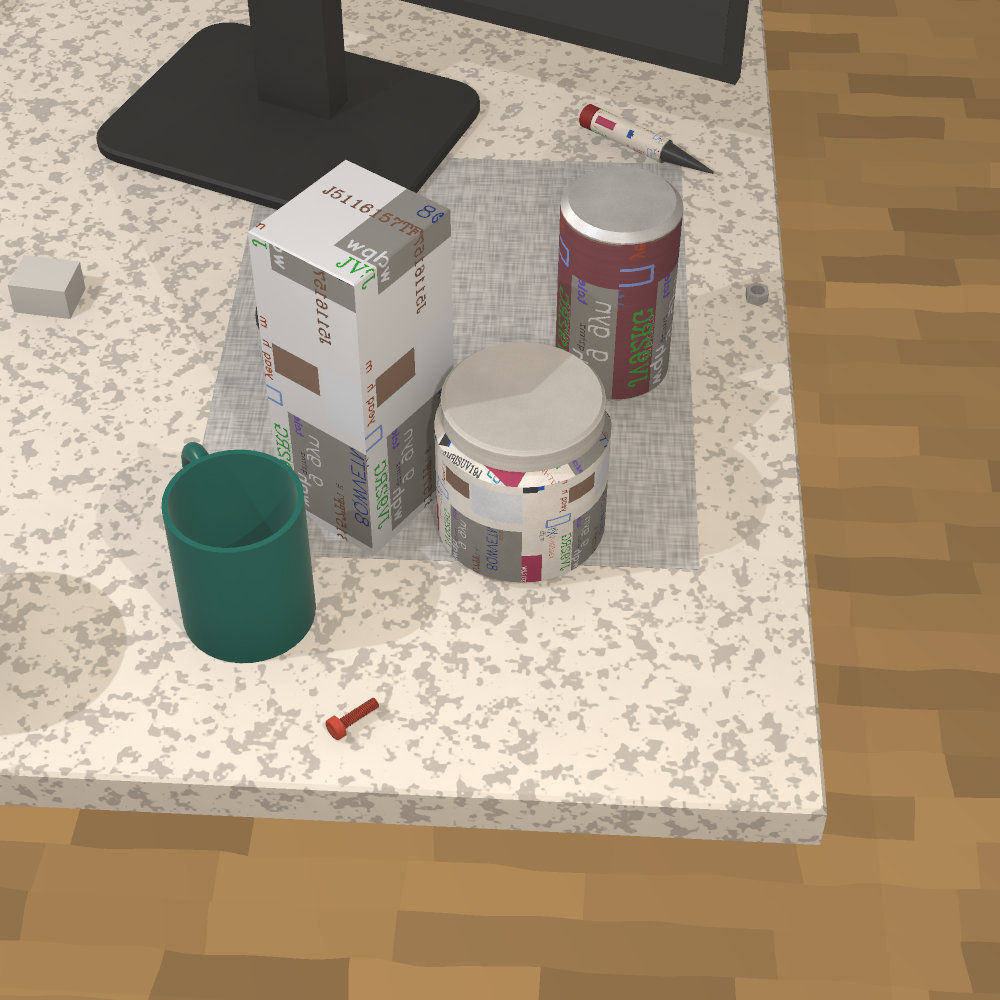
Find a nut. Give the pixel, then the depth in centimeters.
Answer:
(757, 290), 111.0 centimeters

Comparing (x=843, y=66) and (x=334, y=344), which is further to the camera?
(x=843, y=66)

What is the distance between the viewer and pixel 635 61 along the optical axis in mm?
1284

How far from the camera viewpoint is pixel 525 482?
89.2 centimetres

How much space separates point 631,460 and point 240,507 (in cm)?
22.4

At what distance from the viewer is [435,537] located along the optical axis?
973mm

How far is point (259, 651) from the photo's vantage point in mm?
910

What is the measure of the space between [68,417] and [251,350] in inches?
4.48

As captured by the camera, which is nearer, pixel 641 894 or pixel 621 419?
pixel 621 419

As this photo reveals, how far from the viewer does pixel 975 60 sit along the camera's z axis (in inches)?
97.84

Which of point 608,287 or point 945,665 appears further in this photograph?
point 945,665

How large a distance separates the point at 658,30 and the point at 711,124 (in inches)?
7.55

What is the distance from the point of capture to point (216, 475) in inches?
35.66

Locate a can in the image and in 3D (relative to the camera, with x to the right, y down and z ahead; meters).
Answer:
(619, 276), at (0.064, -0.119, 0.974)

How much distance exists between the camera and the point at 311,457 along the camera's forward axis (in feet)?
3.089

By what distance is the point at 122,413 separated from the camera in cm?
103.8

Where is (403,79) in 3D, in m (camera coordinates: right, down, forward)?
(-0.066, -0.288, 1.250)

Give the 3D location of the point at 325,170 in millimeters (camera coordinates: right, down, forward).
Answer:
(-113, -213, 1179)

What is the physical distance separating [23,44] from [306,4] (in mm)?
256
